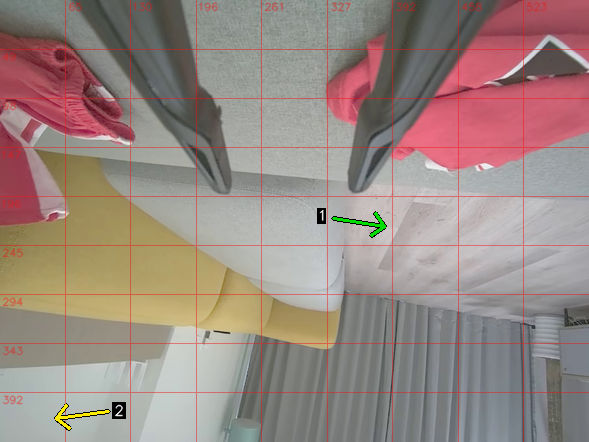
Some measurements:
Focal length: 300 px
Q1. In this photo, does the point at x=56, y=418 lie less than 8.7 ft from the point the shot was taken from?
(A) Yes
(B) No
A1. A

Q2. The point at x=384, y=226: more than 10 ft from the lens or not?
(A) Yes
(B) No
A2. B

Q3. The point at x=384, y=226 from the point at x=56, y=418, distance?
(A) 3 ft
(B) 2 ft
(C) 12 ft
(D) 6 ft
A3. D

